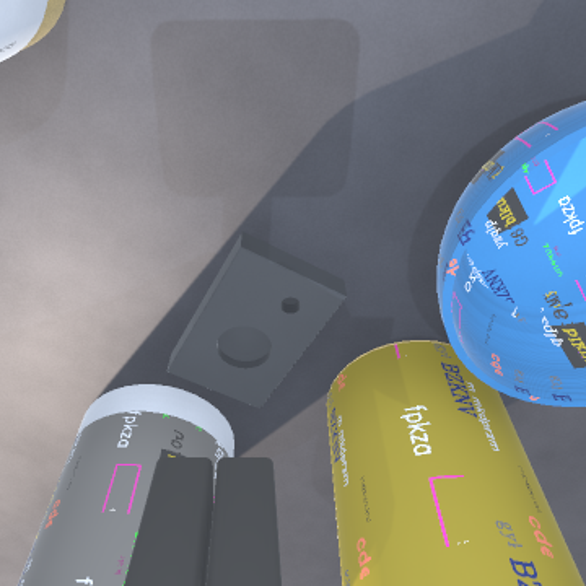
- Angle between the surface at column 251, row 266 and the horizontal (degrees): 0
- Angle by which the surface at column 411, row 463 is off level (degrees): 90
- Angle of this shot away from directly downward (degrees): 35
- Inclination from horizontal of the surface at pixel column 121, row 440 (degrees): 90
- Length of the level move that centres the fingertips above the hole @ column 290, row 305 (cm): 2.8
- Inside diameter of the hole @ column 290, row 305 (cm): 0.7
